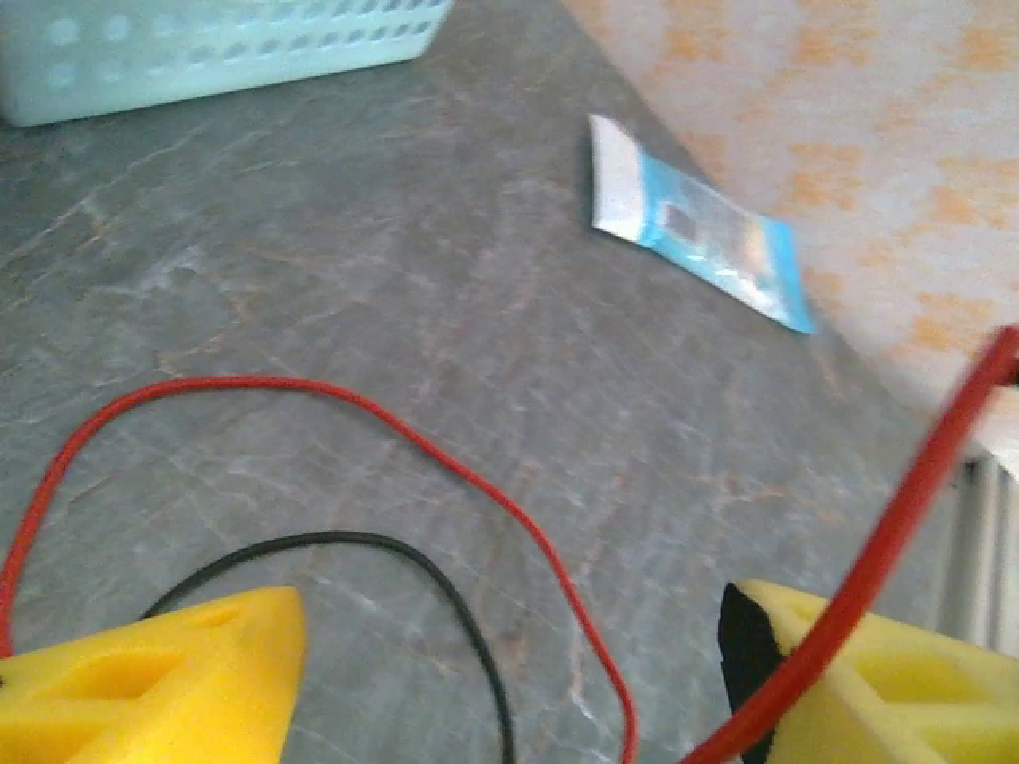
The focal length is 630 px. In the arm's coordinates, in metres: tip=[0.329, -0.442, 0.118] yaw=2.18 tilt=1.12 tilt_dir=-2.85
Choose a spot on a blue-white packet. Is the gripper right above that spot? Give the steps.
Blue-white packet: pixel (693, 223)
Going straight down, the gripper lands at: (309, 687)
Gap right in the picture ≈ 0.172 m
Gap up in the picture ≈ 0.248 m
Picture right, in the arm's axes = (cos(yaw), sin(yaw)) = (cos(2.18), sin(2.18)) = (-0.572, 0.820)
Picture up, in the arm's axes = (-sin(yaw), cos(yaw)) = (-0.820, -0.572)
Move = gap right * picture right + gap up * picture up = 0.172 * (-0.572, 0.820) + 0.248 * (-0.820, -0.572) = (-0.302, -0.001) m
New position = tip + move = (0.329, -0.442) + (-0.302, -0.001) = (0.027, -0.443) m
Length of the move = sqrt((-0.302)^2 + (-0.001)^2) = 0.302 m
Lined up (within 0.02 m)? 0.302 >= 0.02, so no
